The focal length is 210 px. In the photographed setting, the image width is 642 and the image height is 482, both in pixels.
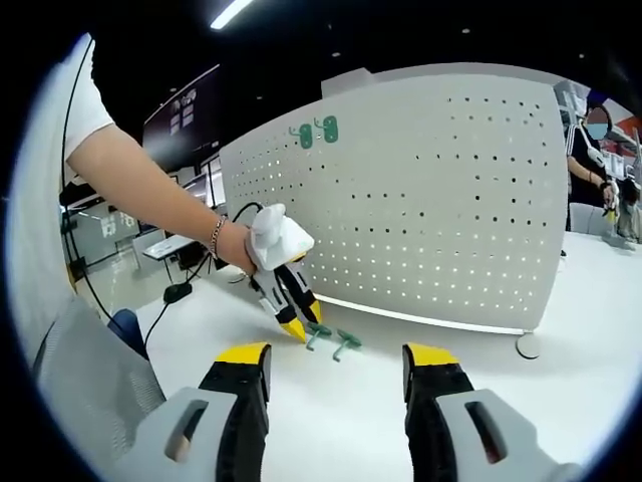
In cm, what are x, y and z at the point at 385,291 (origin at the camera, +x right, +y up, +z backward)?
(8.8, -7.5, -34.1)

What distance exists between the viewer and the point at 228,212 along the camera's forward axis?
1.767 ft

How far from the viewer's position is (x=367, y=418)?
17.3 centimetres

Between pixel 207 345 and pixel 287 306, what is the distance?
0.180m

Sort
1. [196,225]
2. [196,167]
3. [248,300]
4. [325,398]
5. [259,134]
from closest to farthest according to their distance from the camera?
[325,398] → [196,225] → [259,134] → [248,300] → [196,167]

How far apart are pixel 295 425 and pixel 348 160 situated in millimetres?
359

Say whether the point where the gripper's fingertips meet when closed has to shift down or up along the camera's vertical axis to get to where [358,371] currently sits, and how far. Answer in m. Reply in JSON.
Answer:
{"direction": "down", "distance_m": 0.108}

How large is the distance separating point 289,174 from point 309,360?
319mm

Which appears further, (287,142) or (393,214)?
(287,142)

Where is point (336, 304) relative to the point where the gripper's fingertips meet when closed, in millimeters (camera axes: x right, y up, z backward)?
(-4, -59, -280)

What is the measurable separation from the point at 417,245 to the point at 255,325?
314mm

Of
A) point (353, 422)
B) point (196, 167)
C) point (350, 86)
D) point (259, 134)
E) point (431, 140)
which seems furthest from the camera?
point (350, 86)

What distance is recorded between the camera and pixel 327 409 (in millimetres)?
191

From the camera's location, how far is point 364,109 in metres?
0.259

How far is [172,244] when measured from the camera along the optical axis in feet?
2.242

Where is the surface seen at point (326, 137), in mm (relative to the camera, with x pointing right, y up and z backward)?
(-10, 175, -307)

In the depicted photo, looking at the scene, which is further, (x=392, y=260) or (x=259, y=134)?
(x=259, y=134)

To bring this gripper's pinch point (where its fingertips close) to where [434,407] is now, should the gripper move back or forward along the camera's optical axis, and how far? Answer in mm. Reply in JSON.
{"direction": "back", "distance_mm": 79}

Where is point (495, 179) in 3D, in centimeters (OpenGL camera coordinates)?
(20.2, 8.4, -19.7)

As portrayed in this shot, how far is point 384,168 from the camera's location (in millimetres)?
276

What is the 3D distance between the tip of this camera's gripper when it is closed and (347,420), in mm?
141

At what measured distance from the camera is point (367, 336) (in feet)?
1.012

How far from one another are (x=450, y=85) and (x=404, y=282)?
298 mm

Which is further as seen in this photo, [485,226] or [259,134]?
[259,134]

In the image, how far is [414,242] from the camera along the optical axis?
0.288 meters

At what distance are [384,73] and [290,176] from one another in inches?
116.83

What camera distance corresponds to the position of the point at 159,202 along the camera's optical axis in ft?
0.673
